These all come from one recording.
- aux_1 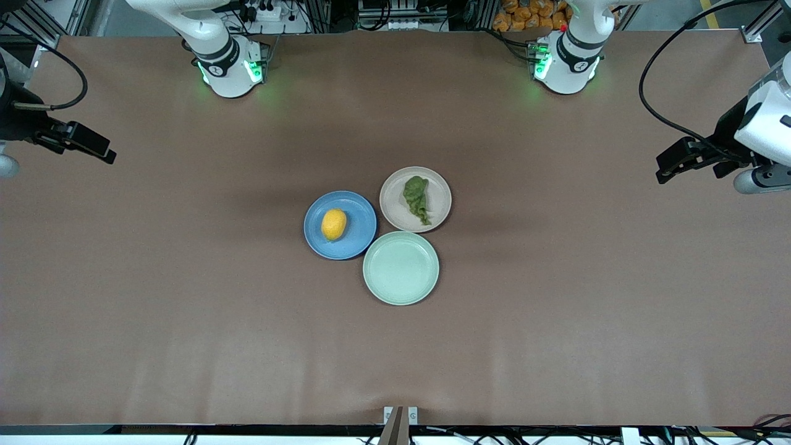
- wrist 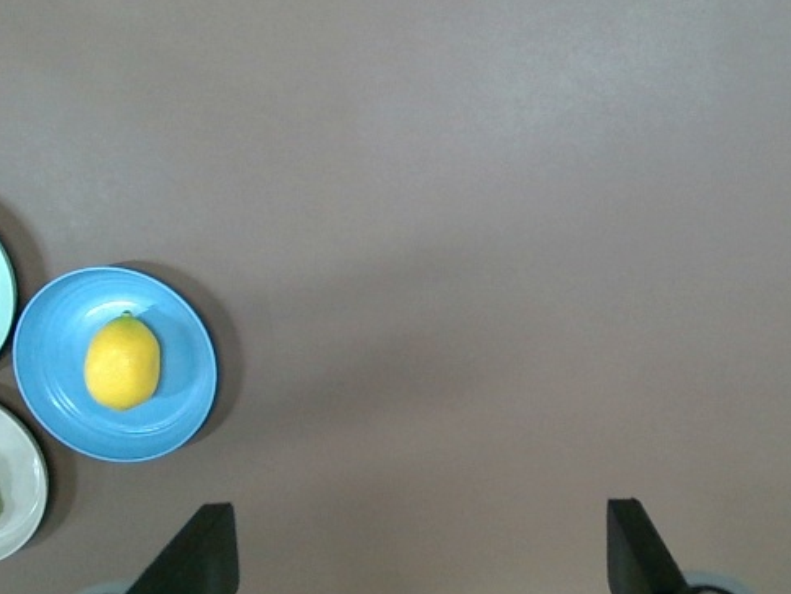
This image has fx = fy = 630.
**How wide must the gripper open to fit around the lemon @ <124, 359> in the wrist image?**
around 6.6 cm

